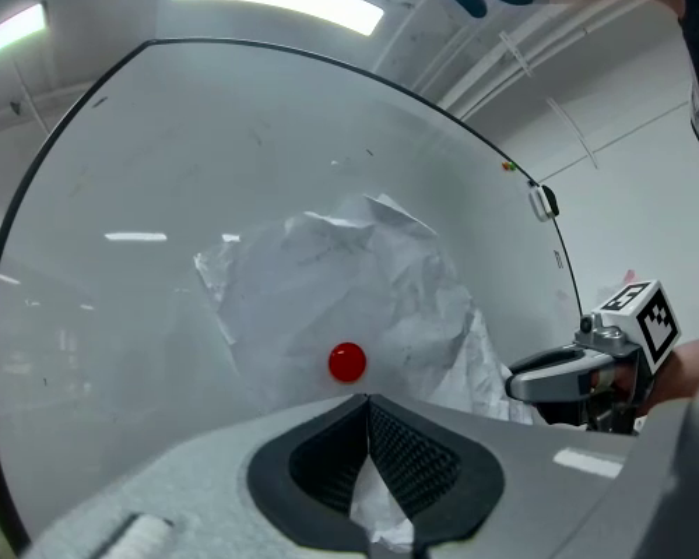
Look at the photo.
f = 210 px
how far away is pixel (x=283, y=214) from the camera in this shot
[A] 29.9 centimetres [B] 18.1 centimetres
B

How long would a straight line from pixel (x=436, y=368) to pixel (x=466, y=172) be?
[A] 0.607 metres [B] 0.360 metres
B

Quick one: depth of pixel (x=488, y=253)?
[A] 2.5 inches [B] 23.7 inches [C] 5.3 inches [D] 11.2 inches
D

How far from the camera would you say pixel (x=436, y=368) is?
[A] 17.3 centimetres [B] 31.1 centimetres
A

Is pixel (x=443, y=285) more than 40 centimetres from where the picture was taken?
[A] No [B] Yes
A

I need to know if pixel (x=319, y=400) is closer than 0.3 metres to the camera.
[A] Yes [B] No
A

